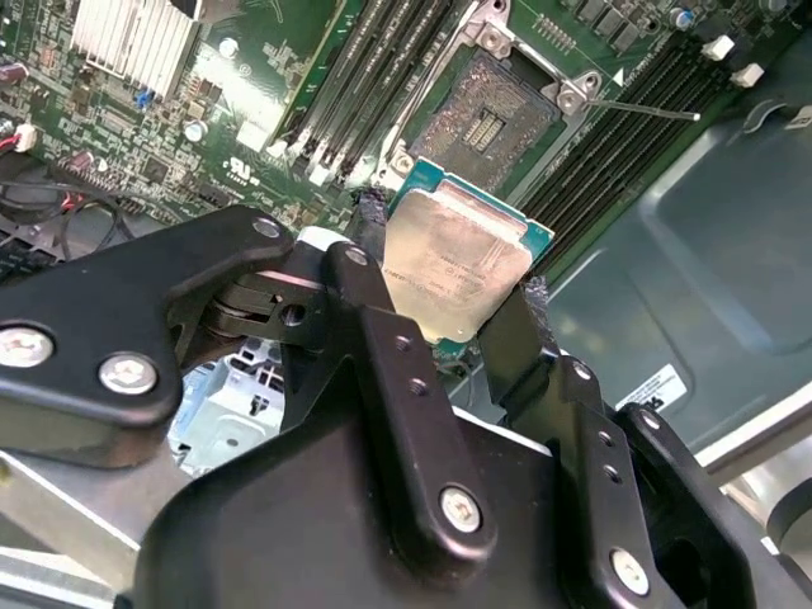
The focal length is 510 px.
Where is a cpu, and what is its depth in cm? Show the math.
Location: (456, 260)
Opposite edges: (385, 221), (507, 296)
Size in the image = sqrt((507 - 385)**2 + (296 - 221)**2) = 143 px
Physical size ~ 4.2 cm
Distance = focal length * physical size / size in the image = 510 * 4.2 / 143 = 15.0 cm
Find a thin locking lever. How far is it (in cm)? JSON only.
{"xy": [647, 111], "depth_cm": 24.0}
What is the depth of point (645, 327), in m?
0.222
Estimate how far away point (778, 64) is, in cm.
22.7
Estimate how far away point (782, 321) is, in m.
0.170
